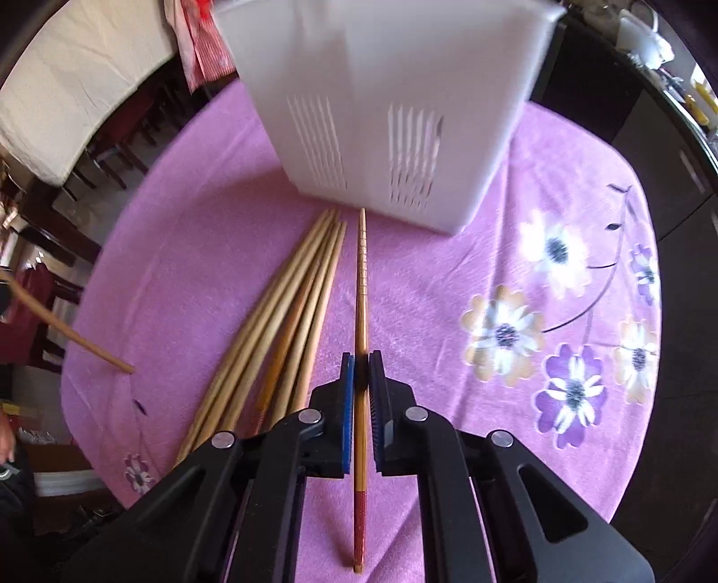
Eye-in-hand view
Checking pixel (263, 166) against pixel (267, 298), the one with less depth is pixel (267, 298).
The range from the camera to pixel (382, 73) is 0.086 meters.
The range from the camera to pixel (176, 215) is 0.208 meters.
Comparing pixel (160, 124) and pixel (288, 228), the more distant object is pixel (160, 124).
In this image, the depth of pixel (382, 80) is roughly 0.089 meters.
